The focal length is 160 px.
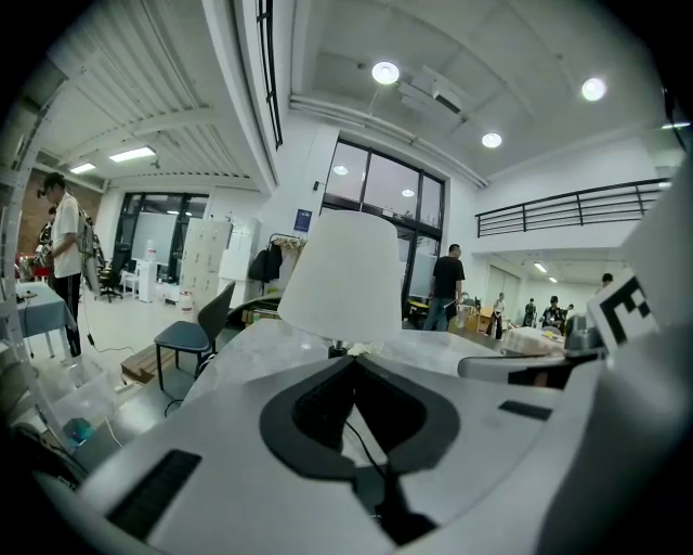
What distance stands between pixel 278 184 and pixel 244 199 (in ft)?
2.642

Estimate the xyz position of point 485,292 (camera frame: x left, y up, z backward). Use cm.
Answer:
(-459.3, -56.8, -454.1)

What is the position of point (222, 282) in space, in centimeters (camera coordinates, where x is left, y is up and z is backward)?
(225.8, -12.7, -249.2)

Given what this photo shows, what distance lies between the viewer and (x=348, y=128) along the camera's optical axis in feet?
11.167

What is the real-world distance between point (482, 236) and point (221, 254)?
6.678 meters

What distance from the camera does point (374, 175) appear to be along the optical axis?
3.954 m

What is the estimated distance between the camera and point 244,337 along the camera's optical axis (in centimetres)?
50.0

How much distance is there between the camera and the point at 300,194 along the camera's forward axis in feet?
10.571

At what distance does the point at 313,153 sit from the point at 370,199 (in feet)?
5.894

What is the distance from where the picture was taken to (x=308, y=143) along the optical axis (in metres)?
3.203

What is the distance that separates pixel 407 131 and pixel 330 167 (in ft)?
7.367

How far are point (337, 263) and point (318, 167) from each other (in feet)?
13.117

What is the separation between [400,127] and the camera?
10.844 ft

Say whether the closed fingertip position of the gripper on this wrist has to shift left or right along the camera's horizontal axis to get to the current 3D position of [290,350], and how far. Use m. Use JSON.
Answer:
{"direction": "left", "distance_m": 0.200}

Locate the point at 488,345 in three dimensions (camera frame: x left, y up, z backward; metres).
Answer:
(-3.128, -1.568, -2.825)

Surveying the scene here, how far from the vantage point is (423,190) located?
4335 mm

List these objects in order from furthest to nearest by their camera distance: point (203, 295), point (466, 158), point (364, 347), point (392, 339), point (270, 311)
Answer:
point (466, 158) > point (203, 295) > point (270, 311) > point (392, 339) > point (364, 347)

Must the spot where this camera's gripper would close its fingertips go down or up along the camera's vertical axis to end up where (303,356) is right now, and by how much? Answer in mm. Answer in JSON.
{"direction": "down", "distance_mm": 204}

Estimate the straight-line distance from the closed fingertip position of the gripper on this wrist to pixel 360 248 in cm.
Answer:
13.9

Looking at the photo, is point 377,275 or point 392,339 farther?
point 392,339

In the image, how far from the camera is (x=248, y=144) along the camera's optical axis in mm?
1514

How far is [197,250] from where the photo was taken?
2.354m

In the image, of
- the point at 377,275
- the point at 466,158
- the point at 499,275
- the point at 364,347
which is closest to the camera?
the point at 377,275

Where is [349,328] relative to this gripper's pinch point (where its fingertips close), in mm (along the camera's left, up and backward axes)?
(8, -12, -83)

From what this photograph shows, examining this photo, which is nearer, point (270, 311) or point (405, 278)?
point (270, 311)

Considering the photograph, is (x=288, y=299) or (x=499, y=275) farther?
(x=499, y=275)

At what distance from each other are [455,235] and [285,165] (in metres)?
4.808
